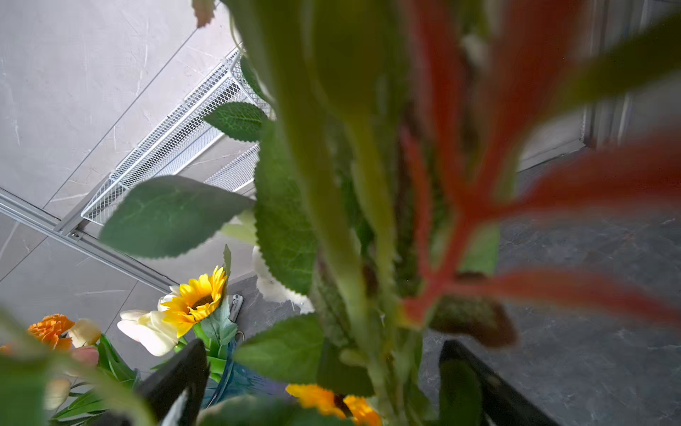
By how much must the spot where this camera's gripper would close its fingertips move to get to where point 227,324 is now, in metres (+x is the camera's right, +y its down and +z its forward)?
(-0.115, 0.067, 0.176)

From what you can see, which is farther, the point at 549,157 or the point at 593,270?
the point at 549,157

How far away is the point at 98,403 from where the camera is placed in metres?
0.361

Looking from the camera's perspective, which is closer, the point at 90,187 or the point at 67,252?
the point at 90,187

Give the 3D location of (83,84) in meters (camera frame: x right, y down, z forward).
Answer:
(-0.423, -0.208, 0.411)

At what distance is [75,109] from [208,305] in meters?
0.475

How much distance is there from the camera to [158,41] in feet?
1.179

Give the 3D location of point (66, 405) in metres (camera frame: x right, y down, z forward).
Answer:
(-0.383, 0.264, 0.348)

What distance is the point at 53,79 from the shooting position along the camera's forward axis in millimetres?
407

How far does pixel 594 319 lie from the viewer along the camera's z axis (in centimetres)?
28.8

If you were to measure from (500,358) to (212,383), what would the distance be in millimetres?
373

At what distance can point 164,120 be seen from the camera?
1.407ft

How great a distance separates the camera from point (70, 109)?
1.459 ft

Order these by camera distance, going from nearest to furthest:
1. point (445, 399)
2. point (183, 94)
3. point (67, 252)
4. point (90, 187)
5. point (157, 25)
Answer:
point (445, 399)
point (157, 25)
point (183, 94)
point (90, 187)
point (67, 252)

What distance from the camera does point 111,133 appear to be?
475mm

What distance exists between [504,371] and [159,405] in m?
0.390

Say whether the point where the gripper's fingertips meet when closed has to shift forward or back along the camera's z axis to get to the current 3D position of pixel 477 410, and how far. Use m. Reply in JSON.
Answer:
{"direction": "back", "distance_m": 0.022}

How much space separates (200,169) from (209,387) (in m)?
0.395

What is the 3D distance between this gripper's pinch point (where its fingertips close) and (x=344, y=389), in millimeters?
14

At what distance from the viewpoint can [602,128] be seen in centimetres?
39.1

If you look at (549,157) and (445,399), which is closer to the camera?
(445,399)

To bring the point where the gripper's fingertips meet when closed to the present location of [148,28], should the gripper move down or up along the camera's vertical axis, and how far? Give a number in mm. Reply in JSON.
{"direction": "up", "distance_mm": 305}

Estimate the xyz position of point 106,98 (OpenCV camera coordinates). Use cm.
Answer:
(-39.7, -19.2, 42.5)

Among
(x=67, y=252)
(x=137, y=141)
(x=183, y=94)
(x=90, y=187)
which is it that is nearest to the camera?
(x=183, y=94)

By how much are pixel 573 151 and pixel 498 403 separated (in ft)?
1.730

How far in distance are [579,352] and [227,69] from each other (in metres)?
0.585

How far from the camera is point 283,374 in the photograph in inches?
3.82
